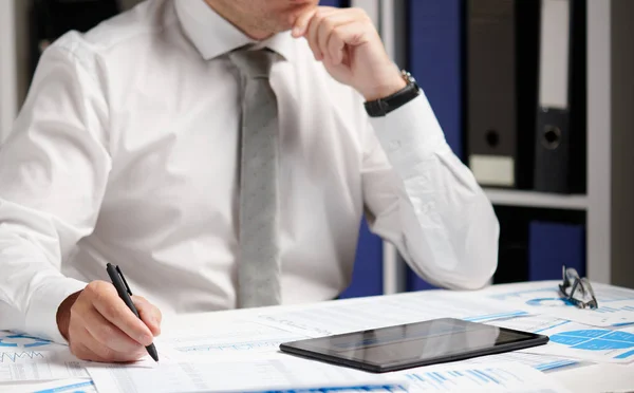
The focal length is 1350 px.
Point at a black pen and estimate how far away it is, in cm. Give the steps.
Location: (127, 298)
Edge pixels: (109, 263), (157, 360)
Size in pixels = √((157 − 109)² + (360 − 263)²) = 108 px
Real size ≈ 11.3 cm
Distance = focal length × real size ÷ size in pixels = 1350 × 11.3 ÷ 108 = 141.3 cm
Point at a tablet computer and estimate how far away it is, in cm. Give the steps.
Location: (413, 343)
Edge pixels: (282, 350), (546, 337)
Size in pixels = √((546 − 282)² + (350 − 337)²) = 264 px
Real size ≈ 27.5 cm
Distance = focal length × real size ÷ size in pixels = 1350 × 27.5 ÷ 264 = 140.6 cm
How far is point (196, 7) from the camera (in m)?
1.903
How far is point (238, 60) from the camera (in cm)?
190.8
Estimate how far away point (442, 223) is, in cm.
190.9
